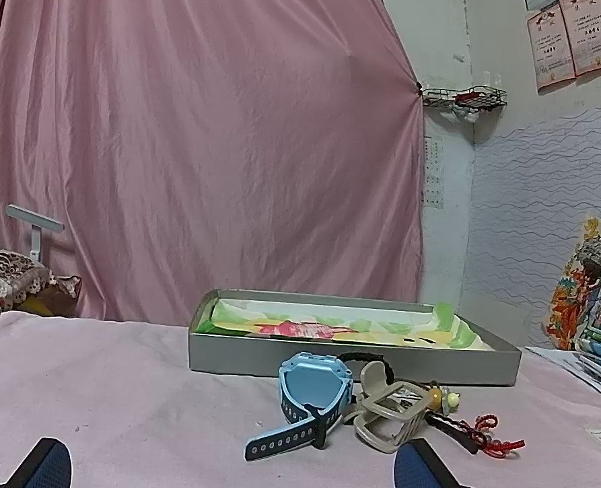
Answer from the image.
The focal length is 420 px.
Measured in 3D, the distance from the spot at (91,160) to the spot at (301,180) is seventy-four centimetres.
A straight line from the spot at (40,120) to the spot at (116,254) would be sixty-one centimetres long.
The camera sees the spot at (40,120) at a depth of one hundred twenty-seven centimetres.
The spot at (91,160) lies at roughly one hundred thirty-one centimetres from the camera.
